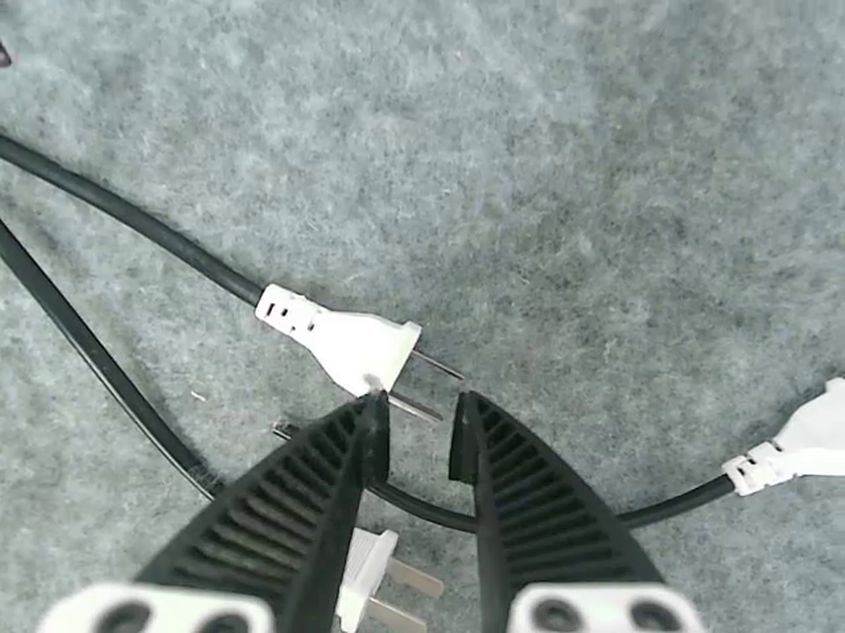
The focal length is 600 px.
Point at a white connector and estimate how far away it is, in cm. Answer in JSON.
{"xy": [808, 447], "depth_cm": 15.2}
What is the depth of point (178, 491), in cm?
16.0
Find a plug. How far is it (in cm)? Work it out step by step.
Position in the image: (362, 350)
Edges: (344, 388), (369, 314)
Size in pixels = sqrt((369 - 344)^2 + (388 - 314)^2) = 78 px
Actual size ≈ 1.9 cm
Depth = focal length * actual size / size in pixels = 600 * 1.9 / 78 = 14.6 cm
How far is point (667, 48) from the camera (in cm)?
15.3
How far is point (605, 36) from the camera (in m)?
0.152
